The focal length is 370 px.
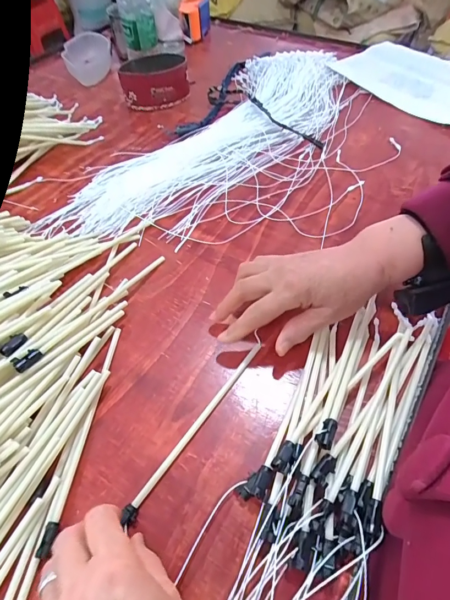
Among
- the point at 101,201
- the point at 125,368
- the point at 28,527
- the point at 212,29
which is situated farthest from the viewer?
the point at 212,29

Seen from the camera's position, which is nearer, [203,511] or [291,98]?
[203,511]

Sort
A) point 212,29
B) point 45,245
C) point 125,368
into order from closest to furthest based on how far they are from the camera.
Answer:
point 125,368 < point 45,245 < point 212,29

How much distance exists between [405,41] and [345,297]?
8.441ft

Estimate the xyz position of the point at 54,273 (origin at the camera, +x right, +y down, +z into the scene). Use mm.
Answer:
(-192, -29, 412)

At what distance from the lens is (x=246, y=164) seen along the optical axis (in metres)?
0.55

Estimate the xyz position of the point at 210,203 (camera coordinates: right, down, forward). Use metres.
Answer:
(-0.020, -0.133, 0.511)

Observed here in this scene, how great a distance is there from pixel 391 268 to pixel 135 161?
16.06 inches

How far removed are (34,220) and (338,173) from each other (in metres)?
0.43

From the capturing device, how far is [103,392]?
35.2cm

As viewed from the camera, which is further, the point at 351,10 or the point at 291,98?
the point at 351,10

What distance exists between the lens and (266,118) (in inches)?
23.61

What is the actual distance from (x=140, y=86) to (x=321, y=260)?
511 mm

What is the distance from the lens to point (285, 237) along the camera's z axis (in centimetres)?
46.6

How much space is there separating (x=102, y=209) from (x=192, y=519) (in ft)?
1.26

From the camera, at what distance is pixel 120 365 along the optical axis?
1.214 ft

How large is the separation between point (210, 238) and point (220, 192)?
84mm

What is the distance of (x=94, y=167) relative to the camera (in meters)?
0.57

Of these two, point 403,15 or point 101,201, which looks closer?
point 101,201

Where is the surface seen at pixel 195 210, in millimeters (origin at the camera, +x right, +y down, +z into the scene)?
(-41, -121, 499)

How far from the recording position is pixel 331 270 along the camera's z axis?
321 millimetres

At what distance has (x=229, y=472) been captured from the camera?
307 mm

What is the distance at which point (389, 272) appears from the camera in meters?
0.32
